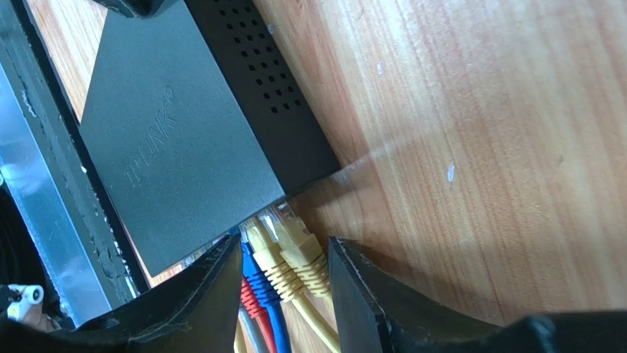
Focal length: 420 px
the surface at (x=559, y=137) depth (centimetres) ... 9.0
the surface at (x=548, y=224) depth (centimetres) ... 9.7
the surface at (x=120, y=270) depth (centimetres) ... 37.7
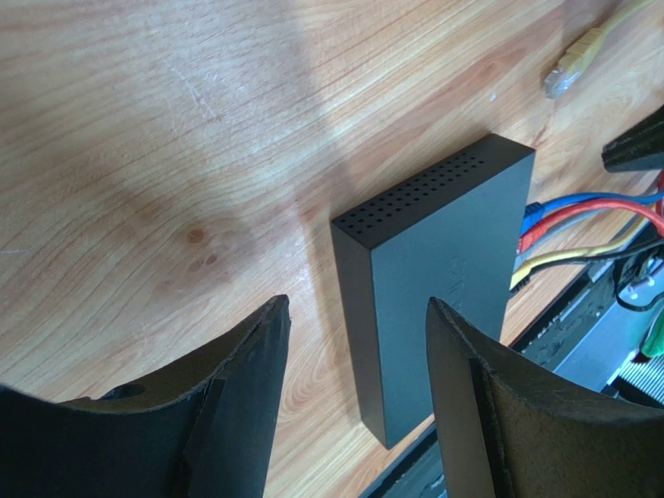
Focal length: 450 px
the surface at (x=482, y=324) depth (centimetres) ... 25.5
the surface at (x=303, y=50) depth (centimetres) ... 13.6
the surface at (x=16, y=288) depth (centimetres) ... 12.0
